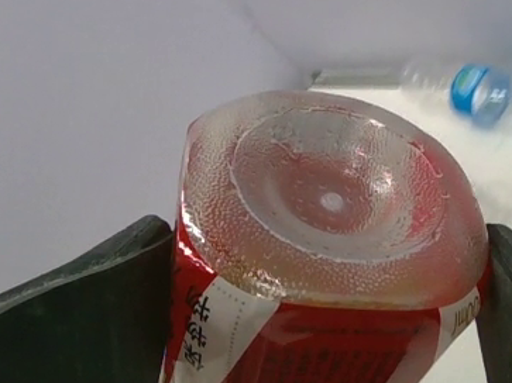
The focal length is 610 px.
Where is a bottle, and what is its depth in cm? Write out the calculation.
Location: (470, 89)
Edges: (469, 119), (490, 66)
Size in the image = sqrt((490 - 469)^2 + (119 - 66)^2) = 57 px
True size: about 6.5 cm
Depth = focal length * true size / size in the image = 610 * 6.5 / 57 = 69.6 cm
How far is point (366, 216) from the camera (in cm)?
12.1
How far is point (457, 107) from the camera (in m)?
0.717
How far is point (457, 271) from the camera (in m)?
0.113
